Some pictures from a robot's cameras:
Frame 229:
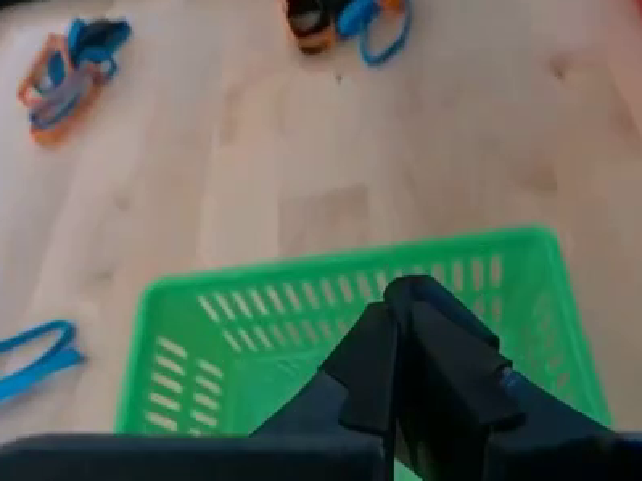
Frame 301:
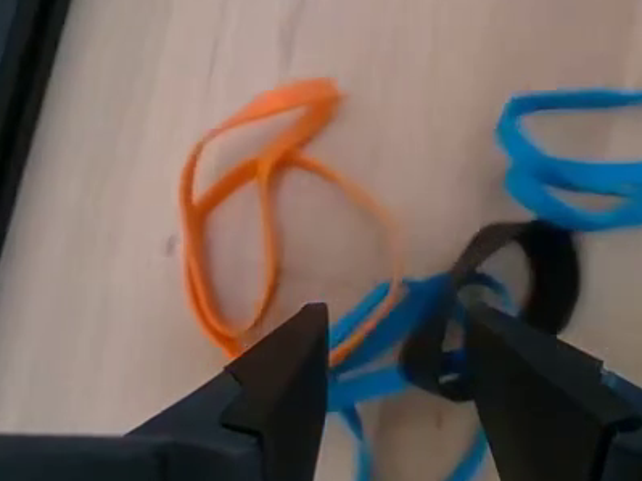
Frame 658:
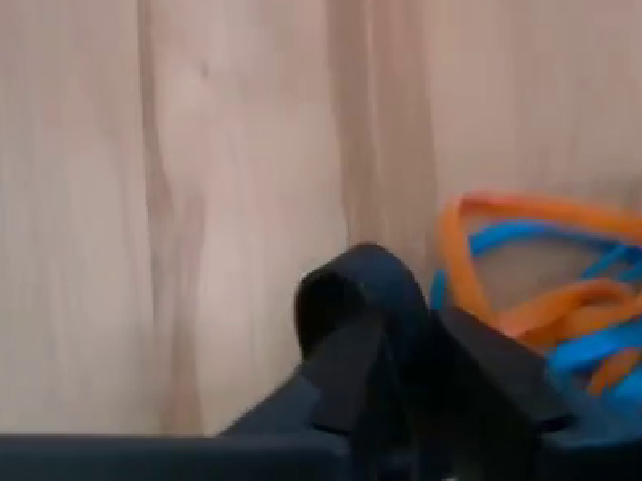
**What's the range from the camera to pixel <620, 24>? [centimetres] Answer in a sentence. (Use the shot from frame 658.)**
The range from the camera to pixel <620, 24> is 13.4 cm.

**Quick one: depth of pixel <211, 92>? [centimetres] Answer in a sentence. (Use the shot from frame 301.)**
The distance from the camera to pixel <211, 92> is 14.1 cm.

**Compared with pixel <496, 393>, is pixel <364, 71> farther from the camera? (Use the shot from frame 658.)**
Yep.

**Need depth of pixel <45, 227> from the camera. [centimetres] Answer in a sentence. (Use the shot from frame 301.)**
In camera coordinates, pixel <45, 227> has a depth of 14.1 cm.

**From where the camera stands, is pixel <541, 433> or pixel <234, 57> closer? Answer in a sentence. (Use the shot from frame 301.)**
Depth-wise, of pixel <541, 433> and pixel <234, 57>, the nearer is pixel <541, 433>.

